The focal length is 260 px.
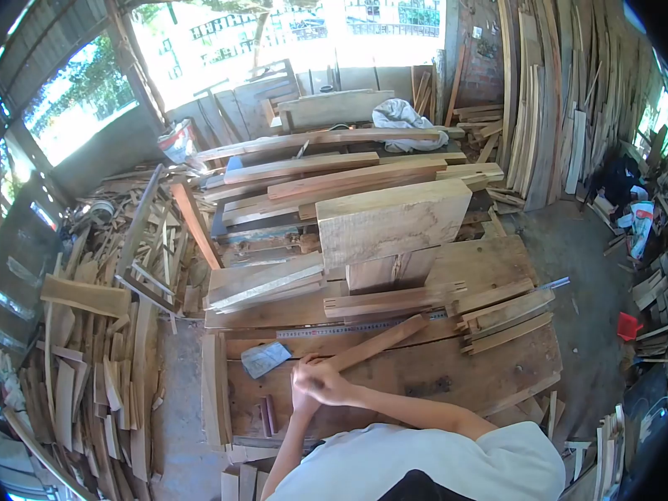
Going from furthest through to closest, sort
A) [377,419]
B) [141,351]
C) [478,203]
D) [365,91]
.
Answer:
[141,351], [365,91], [478,203], [377,419]

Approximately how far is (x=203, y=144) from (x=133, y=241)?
1604mm

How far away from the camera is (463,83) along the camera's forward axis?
1963 millimetres

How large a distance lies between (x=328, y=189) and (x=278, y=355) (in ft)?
1.870

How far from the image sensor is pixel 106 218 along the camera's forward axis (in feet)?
6.893

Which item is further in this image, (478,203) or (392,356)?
(478,203)

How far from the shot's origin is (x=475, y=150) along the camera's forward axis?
7.158 feet

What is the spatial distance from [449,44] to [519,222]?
1768 mm

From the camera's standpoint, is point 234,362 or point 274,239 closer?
point 234,362

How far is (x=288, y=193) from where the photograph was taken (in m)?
0.860

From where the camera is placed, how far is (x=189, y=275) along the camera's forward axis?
5.544ft

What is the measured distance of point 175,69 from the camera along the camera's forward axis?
421.2 centimetres

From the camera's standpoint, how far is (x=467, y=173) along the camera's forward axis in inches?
36.19

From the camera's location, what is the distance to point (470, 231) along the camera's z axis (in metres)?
0.924

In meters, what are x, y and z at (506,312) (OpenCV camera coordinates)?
(0.430, 0.154, 0.518)

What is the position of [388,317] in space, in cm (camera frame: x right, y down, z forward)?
(13.5, 16.4, 60.6)

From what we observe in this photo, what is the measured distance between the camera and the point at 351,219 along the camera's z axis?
37.8cm

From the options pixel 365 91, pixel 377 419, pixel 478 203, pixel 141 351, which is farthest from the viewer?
pixel 141 351

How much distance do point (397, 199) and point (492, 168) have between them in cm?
88.2

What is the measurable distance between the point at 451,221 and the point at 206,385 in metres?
0.629

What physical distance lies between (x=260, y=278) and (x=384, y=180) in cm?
55.5

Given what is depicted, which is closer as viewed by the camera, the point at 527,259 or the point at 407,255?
the point at 407,255

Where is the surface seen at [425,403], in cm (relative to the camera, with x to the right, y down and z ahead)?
(17.4, 28.3, 39.5)
